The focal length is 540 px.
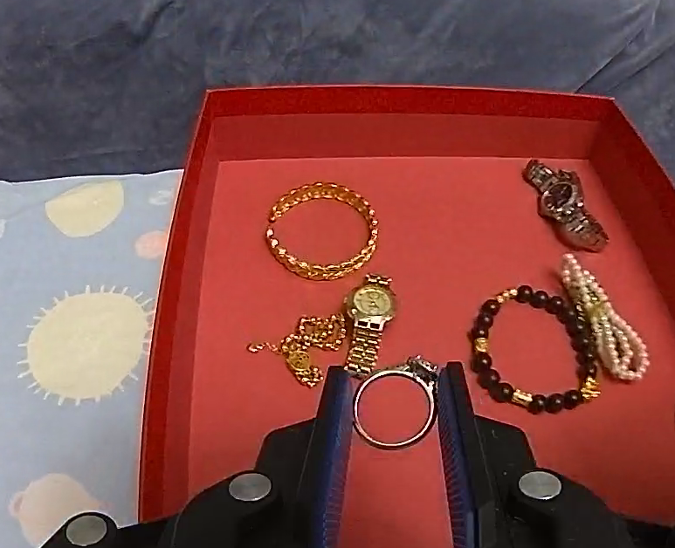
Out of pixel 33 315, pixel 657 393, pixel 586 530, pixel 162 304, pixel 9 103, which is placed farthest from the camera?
pixel 9 103

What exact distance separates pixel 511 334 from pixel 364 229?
9.1 cm

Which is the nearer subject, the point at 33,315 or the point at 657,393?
the point at 657,393

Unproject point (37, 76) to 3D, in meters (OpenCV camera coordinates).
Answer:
(-0.431, -0.269, 0.642)

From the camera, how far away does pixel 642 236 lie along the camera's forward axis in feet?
0.868

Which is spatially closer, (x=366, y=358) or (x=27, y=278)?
(x=366, y=358)

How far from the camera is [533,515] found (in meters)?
0.071

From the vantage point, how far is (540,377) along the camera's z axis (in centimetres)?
22.3

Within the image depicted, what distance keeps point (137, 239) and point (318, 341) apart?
114mm

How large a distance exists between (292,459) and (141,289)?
181 mm

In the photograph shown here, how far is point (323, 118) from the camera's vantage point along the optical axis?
0.290m

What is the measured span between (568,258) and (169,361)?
0.184m

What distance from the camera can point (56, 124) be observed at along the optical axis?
69.3 centimetres

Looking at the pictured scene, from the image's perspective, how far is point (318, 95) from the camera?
0.279 metres

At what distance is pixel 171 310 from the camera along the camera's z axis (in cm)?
20.0

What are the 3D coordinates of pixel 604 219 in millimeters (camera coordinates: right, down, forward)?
(154, -31, 286)

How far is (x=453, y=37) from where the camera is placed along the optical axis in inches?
24.68

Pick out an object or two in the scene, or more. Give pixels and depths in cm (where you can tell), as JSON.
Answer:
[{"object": "dark watch", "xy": [563, 202], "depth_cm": 27.4}, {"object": "red tray", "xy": [664, 257], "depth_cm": 24.5}, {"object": "gold bangle", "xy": [323, 232]}, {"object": "gold watch", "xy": [368, 319], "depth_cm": 22.6}, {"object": "dark beaded bracelet", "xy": [528, 354]}, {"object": "pearl strand", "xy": [607, 319]}]
